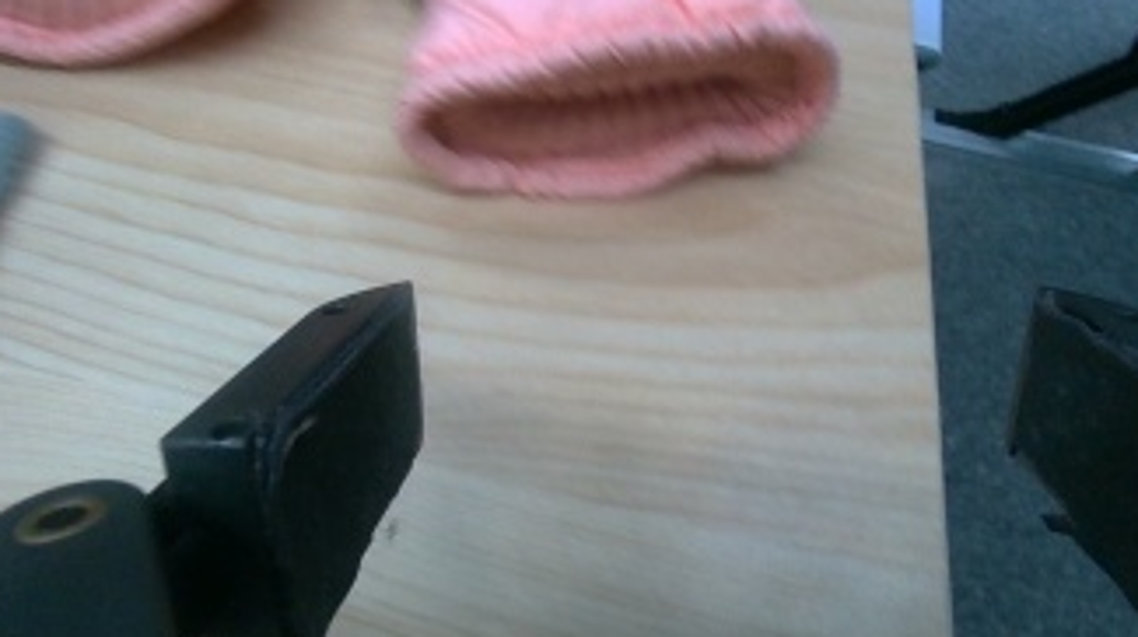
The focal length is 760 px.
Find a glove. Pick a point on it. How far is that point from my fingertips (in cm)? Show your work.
Where the fingertips would meet: pixel (699, 337), depth ≈ 11.2 cm
Glove: pixel (621, 61), depth ≈ 15.4 cm
Ahead = object depth - fingertip depth = 15.4 - 11.2 = 4.2 cm
Right of the fingertips ≈ -1.2 cm
Down from the fingertips ≈ -5.3 cm
Distance = sqrt(ahead^2 + right^2 + down^2) = sqrt(4.2^2 + (-1.2)^2 + (-5.3)^2) = 6.9 cm
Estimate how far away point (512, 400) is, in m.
0.15
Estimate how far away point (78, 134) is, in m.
0.19
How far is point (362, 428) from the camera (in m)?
0.08
